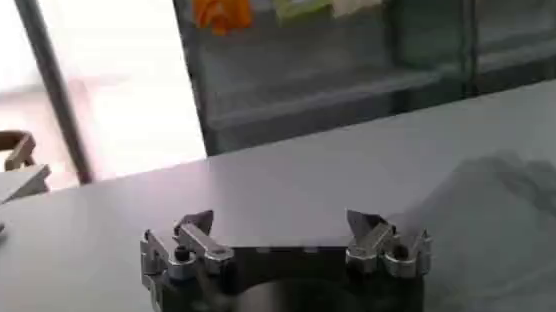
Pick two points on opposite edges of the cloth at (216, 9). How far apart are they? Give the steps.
Actual size ≈ 18.2 cm
Opposite edges: (193, 13), (249, 4)
Apparent size = √((249 − 193)² + (13 − 4)²) = 57 px
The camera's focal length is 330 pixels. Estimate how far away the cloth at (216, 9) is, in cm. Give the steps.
Depth = focal length × actual size / apparent size = 330 × 18.2 / 57 = 105.4 cm
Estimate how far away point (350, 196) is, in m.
0.403
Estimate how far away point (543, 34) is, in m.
1.615
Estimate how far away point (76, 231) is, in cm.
43.6
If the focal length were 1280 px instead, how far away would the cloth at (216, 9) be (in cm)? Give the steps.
Depth = focal length × actual size / apparent size = 1280 × 18.2 / 57 = 408.7 cm
